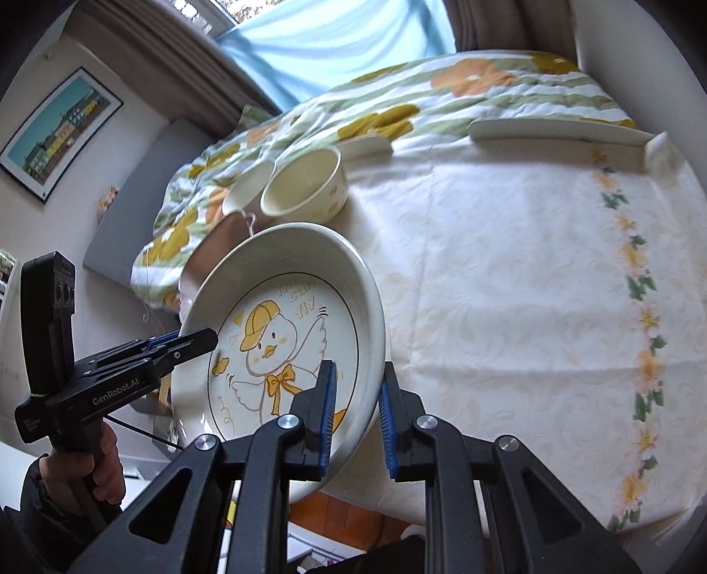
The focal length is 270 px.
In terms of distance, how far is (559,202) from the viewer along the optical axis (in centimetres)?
19.1

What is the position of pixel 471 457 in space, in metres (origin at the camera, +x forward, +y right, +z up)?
(0.065, 0.035, -0.046)

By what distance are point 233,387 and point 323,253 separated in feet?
0.39

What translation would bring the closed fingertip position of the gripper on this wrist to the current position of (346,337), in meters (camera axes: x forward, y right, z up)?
(0.022, -0.005, 0.017)

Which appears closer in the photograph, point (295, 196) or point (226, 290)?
point (226, 290)

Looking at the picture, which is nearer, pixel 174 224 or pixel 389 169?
pixel 389 169

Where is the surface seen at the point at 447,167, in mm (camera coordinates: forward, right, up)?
(265, 105, 152)

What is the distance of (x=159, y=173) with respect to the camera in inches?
39.95

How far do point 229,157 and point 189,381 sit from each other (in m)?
1.16

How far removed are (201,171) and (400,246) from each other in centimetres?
121.9

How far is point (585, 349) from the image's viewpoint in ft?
0.47

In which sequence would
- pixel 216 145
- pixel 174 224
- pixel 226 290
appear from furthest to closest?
pixel 216 145, pixel 174 224, pixel 226 290

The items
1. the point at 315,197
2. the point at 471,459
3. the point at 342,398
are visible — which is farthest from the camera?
the point at 315,197

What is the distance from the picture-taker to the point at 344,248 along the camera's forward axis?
0.489 ft

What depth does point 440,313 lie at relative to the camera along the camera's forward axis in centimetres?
21.2

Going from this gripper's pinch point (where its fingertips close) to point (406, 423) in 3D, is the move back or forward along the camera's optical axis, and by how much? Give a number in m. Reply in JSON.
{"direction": "back", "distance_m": 0.051}

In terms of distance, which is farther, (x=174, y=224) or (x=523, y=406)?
(x=174, y=224)

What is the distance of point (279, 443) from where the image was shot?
6.8 centimetres

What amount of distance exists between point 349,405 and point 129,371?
0.478ft

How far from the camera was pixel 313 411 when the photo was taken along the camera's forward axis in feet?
0.28

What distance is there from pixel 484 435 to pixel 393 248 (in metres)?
0.18

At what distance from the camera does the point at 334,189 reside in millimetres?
274

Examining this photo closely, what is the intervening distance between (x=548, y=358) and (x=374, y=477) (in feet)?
0.52

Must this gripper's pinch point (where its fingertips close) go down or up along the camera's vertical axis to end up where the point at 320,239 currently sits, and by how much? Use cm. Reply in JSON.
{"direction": "up", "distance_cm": 7.5}

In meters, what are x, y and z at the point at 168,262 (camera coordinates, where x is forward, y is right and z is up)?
(0.806, -0.667, 0.143)

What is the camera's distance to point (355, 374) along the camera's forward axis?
5.55 inches

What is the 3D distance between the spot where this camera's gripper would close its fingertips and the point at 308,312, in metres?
0.06
